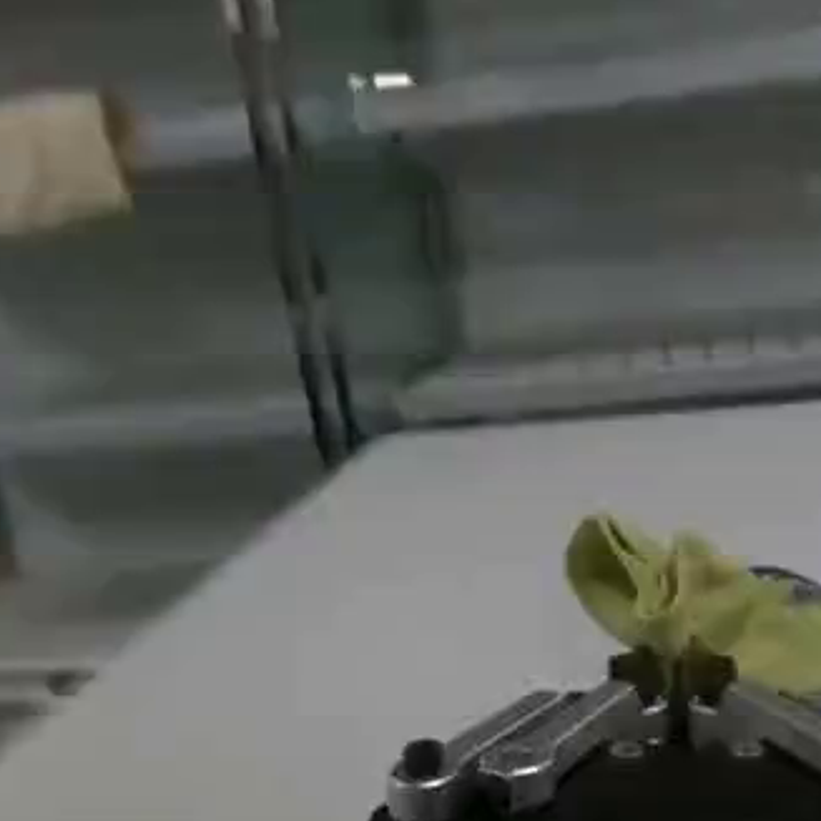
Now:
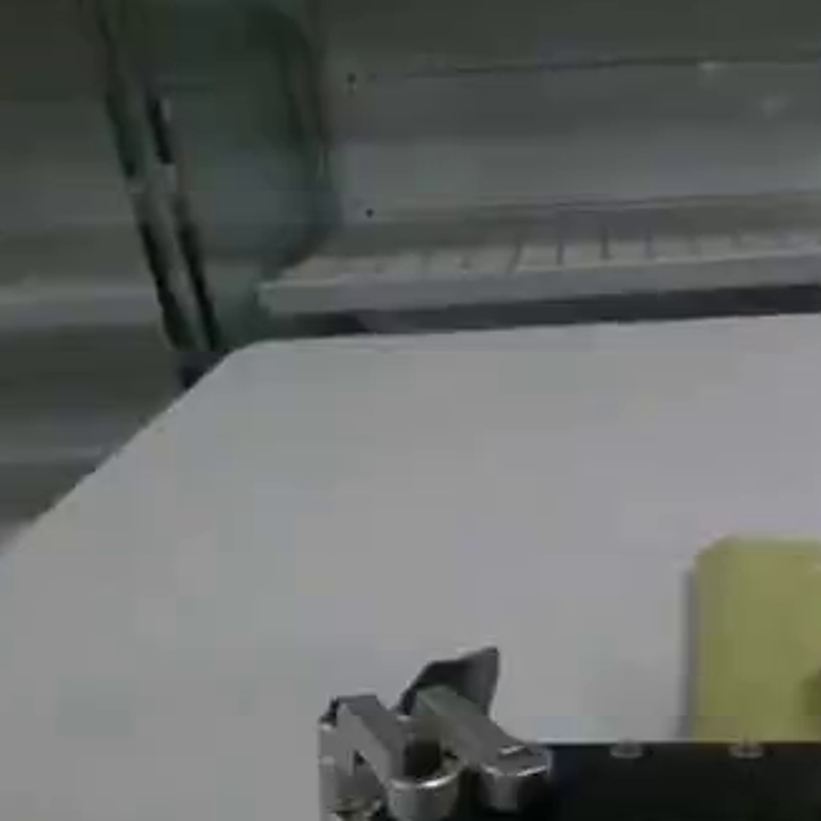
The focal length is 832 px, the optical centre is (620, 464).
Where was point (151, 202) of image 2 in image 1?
[308, 330]
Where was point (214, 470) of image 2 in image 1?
[362, 538]
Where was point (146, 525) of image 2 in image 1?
[307, 581]
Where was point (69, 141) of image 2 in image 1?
[241, 282]
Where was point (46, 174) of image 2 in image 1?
[221, 310]
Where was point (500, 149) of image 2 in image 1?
[612, 267]
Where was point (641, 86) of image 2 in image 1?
[742, 204]
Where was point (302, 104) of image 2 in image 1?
[436, 238]
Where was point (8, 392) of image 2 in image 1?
[178, 501]
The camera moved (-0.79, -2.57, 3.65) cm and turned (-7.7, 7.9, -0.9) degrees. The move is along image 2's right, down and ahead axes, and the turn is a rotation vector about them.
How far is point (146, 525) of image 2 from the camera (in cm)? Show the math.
In image 1: (307, 581)
Lens distortion: small
Without the rotation = (307, 581) rotated by (7.7, -7.9, 0.9) degrees = (171, 466)
Parallax in y = 466 − 525 = -59 px
Pixels from centre = 466 − 464 = 2 px
Depth = (focal length × move down − pixels from centre × move ahead) / parallax = (832 × (-2.57) − 2 × 3.65) / (-59) = (-2138.24 − 7.3) / (-59) = -2145.54 / (-59) = 36.4 cm
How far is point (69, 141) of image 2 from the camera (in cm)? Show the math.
In image 1: (241, 282)
Lens distortion: small
Without the rotation = (241, 282) rotated by (7.7, -7.9, 0.9) degrees = (76, 133)
Parallax in y = 133 − 141 = -8 px, too small to triangulate
Depth ≈ 123.2 cm
